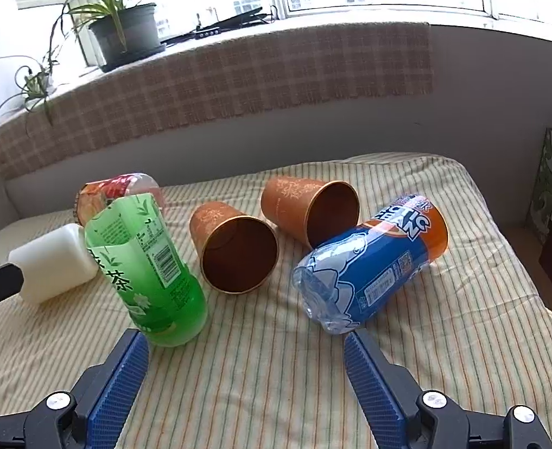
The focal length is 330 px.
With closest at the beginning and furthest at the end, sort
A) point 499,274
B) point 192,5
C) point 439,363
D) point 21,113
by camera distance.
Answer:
point 439,363 < point 499,274 < point 21,113 < point 192,5

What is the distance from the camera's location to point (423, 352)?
0.216 m

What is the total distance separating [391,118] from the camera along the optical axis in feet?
1.745

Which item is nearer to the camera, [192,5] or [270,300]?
[270,300]

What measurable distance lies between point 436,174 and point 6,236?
74.1 cm

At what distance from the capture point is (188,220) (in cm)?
41.4

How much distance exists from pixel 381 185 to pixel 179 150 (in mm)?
363

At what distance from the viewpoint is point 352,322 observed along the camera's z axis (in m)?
0.221

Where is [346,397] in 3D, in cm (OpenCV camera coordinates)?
(5.0, 11.7, 20.3)

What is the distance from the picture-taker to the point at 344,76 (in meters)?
0.495

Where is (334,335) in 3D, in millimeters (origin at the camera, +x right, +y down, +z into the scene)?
(47, 85, 249)

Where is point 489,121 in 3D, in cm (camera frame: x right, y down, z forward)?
(40.6, -19.9, 51.9)

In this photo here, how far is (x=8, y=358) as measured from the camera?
0.850ft

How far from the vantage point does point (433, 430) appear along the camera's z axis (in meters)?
0.062

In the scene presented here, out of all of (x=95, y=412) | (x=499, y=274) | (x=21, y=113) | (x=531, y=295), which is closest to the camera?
(x=95, y=412)

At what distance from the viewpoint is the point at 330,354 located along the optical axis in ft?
0.767

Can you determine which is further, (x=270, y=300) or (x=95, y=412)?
(x=270, y=300)

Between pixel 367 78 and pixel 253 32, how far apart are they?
19.8 cm

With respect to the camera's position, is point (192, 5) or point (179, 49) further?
point (192, 5)

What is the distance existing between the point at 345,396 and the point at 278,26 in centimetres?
54.7

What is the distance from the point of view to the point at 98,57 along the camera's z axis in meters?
1.065

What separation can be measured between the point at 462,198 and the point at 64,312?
480mm

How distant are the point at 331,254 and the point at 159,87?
44.3 cm
